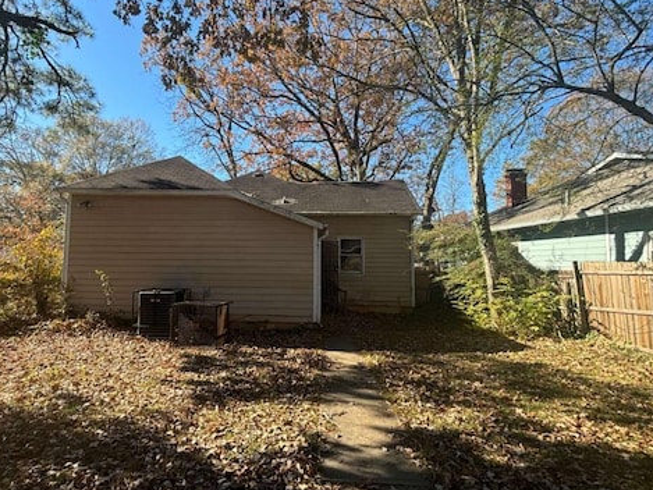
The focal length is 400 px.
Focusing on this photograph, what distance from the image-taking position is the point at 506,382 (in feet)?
20.1

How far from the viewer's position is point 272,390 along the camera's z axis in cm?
541

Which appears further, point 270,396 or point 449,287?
point 449,287

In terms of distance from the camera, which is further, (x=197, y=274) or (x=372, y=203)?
(x=372, y=203)

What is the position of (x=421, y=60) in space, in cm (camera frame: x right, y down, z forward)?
(224, -449, 994)

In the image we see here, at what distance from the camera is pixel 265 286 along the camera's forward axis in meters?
9.45

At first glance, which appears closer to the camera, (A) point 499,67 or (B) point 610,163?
(A) point 499,67

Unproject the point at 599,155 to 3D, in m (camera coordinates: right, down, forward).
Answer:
(5.40, -1.81, 8.63)

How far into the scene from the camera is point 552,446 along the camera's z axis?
13.4 feet

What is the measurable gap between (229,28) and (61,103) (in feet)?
15.5

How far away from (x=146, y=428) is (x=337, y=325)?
661 cm

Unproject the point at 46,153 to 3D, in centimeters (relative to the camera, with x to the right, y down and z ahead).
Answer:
(-1777, -578, 2351)

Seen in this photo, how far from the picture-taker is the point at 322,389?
563 centimetres

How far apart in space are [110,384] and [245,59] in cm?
515

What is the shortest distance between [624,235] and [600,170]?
186 cm

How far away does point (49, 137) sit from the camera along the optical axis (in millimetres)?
21732

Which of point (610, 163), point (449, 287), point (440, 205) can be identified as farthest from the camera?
point (440, 205)

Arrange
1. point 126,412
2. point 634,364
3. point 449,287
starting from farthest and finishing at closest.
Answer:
point 449,287 → point 634,364 → point 126,412

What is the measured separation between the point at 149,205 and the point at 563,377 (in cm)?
883

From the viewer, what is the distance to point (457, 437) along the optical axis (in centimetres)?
416

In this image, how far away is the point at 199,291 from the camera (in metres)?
9.31

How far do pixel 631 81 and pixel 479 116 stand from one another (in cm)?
208

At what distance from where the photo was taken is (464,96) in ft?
26.9
